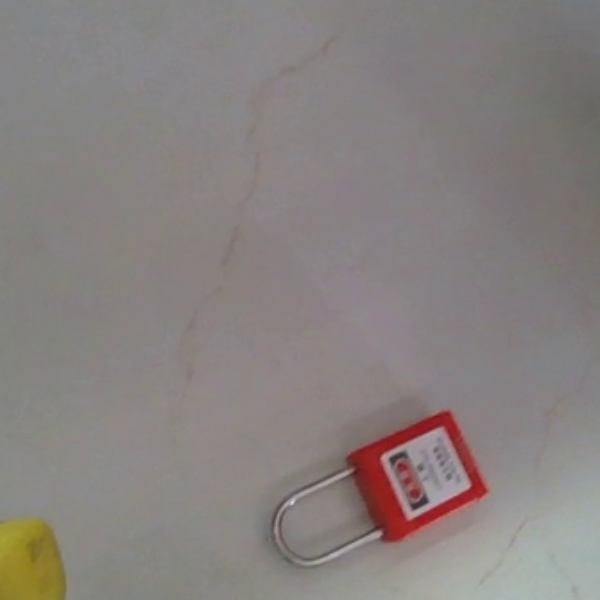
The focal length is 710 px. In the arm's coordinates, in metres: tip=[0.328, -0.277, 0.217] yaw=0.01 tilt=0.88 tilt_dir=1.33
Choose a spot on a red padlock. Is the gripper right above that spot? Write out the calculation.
Red padlock: at (416, 484)
Going straight down, the gripper lands at: (228, 576)
Error right in the image ≈ 0.069 m
Error up in the image ≈ 0.034 m
Image right, in the arm's axes = (cos(yaw), sin(yaw)) = (cos(0.01), sin(0.01)) = (1.000, 0.010)
Image up, in the arm's axes = (-sin(yaw), cos(yaw)) = (-0.010, 1.000)
Move = error right · image right + error up · image up = 0.069 · (1.000, 0.010) + 0.034 · (-0.010, 1.000) = (0.069, 0.035) m
New position = tip + move = (0.328, -0.277) + (0.069, 0.035) = (0.397, -0.242) m
Distance to move = √(0.069² + 0.035²) = 0.077 m
Lined up (within 0.02 m)? 0.077 ≥ 0.02, so no
